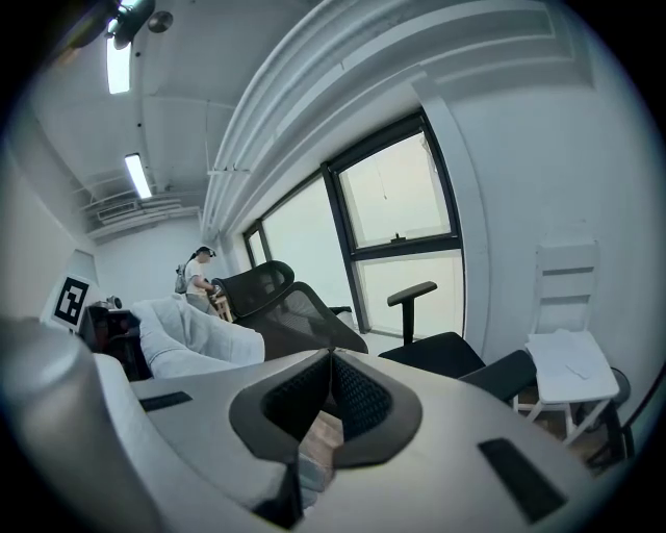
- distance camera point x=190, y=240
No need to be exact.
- 299 cm
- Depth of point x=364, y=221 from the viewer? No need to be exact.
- 131 cm
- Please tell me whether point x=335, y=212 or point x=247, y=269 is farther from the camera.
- point x=247, y=269
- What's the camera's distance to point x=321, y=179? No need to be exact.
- 149 cm
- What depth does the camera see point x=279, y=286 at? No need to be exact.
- 62 cm
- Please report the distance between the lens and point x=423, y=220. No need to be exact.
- 100 cm
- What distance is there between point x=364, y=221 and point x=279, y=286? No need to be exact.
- 97 cm
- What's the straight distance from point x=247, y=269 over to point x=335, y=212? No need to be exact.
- 259 cm
